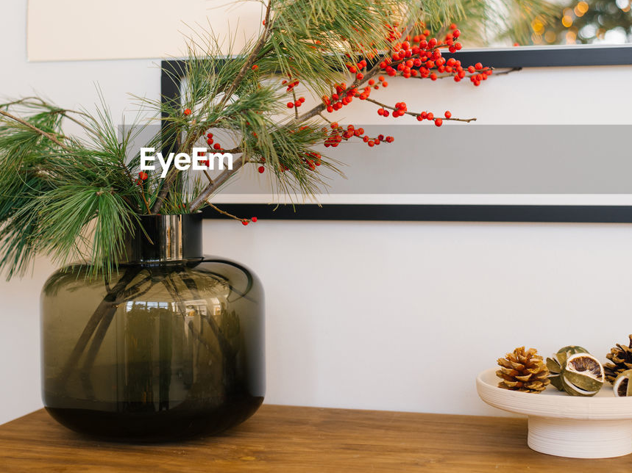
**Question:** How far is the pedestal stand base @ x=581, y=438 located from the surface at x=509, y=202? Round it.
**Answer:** 0.3 m

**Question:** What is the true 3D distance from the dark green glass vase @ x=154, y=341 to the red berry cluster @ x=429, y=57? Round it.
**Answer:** 0.4 m

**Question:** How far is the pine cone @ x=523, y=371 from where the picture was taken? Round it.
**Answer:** 1.2 m

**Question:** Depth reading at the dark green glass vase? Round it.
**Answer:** 1.2 m

